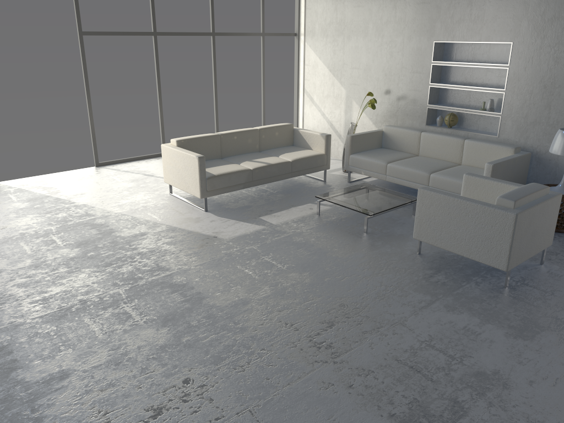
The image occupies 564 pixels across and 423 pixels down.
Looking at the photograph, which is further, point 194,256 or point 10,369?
point 194,256

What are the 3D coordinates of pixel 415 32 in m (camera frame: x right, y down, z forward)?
(1.60, -2.14, 5.86)

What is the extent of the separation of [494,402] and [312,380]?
92 centimetres

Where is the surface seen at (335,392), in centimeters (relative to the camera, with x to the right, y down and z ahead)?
(28, 93, 252)

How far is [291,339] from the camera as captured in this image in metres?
2.95

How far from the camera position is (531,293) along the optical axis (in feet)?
11.4

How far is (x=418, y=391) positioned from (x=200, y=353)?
1214 millimetres

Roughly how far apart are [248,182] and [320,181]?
1189 mm

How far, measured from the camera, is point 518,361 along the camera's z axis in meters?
2.77

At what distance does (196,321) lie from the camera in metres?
3.14

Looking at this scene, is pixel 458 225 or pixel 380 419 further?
pixel 458 225

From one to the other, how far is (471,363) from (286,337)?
107cm

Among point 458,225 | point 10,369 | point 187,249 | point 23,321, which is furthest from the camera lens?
point 187,249

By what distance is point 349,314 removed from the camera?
322 cm

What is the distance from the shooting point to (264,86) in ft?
27.1

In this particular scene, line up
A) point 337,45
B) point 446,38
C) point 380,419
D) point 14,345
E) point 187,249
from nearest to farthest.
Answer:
1. point 380,419
2. point 14,345
3. point 187,249
4. point 446,38
5. point 337,45

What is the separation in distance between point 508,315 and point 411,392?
3.64 feet

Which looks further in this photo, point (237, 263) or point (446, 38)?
point (446, 38)

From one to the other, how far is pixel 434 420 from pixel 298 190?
372cm

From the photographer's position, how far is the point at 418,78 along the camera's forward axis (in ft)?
19.5

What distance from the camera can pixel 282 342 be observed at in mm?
2924

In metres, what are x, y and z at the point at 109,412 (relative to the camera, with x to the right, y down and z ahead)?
(-0.84, 0.98, 2.38)

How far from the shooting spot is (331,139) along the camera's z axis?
7.31m
